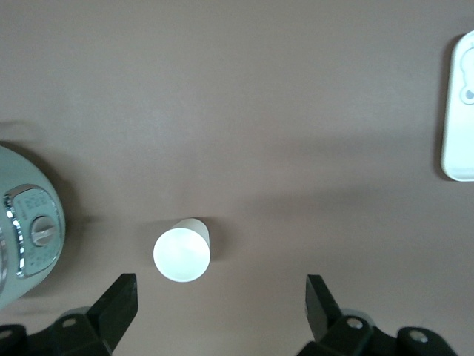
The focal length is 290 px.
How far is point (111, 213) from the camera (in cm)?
46.5
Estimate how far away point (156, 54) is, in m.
0.425
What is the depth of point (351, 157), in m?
0.450
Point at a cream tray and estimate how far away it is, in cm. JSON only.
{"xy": [461, 110], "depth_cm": 43.6}
